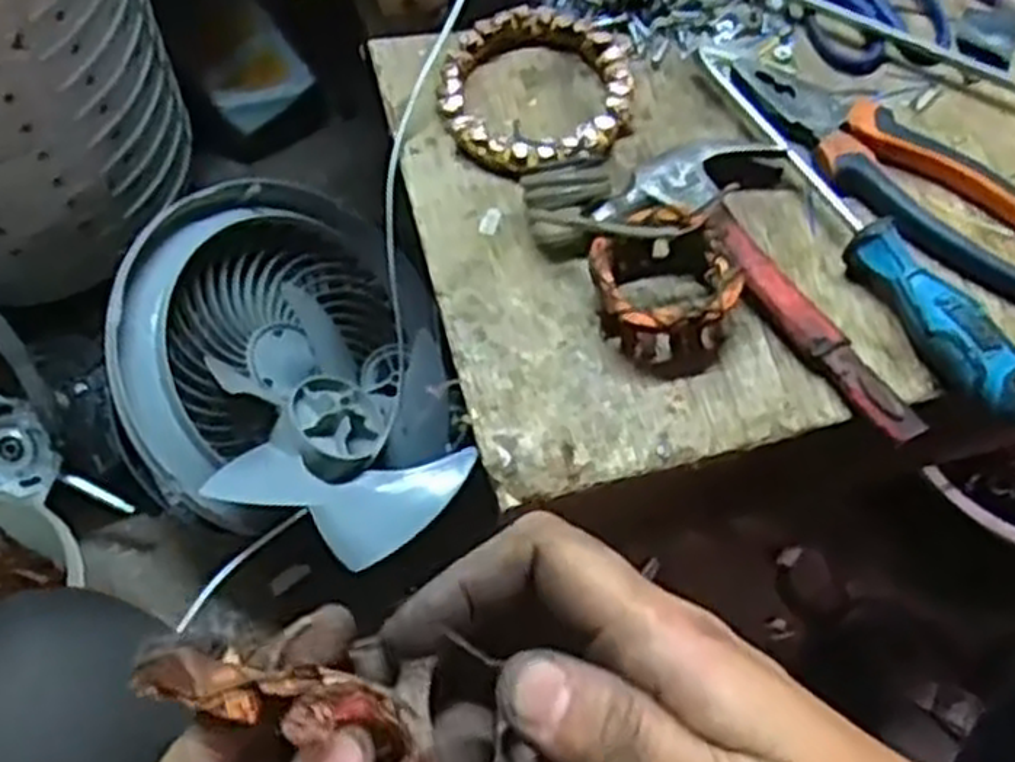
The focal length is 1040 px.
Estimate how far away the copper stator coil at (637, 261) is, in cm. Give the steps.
Opposite edges: (703, 221), (703, 371)
True size ~ 7.0 cm
Size in pixels = 371 - 221 = 150 px
Depth = focal length * true size / size in pixels = 1040 * 7.0 / 150 = 48.5 cm
